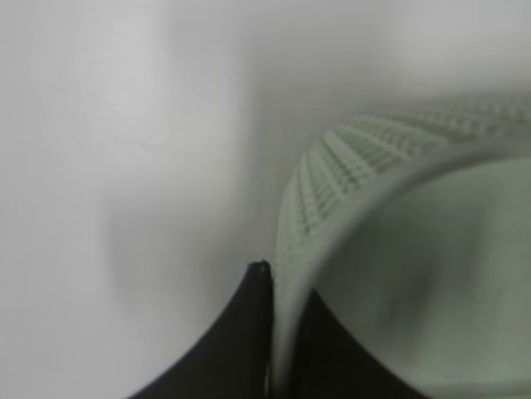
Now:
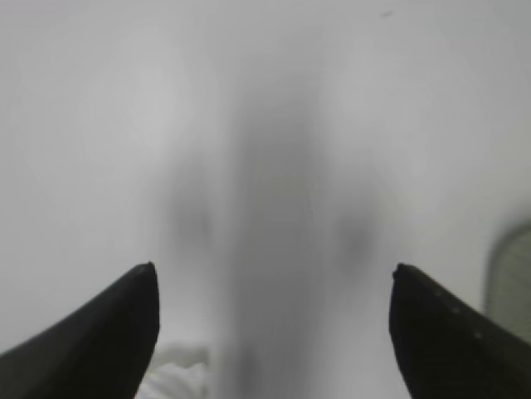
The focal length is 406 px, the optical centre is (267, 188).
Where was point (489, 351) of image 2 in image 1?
on the gripper
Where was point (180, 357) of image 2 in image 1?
out of view
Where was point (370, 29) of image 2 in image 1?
out of view
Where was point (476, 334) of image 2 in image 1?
on the gripper
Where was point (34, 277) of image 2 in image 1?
out of view
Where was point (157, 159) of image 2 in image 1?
out of view
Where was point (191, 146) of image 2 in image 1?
out of view
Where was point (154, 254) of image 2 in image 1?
out of view
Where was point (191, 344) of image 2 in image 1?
out of view
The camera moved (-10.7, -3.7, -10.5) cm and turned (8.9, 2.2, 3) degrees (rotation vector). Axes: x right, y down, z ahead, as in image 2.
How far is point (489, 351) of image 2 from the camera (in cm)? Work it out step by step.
In image 1: it moves with the camera, so can't triangulate
Depth by eye ≈ 7.5 cm
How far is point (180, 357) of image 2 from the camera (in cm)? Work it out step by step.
In image 1: out of view, so can't triangulate
Depth by eye ≈ 24.6 cm
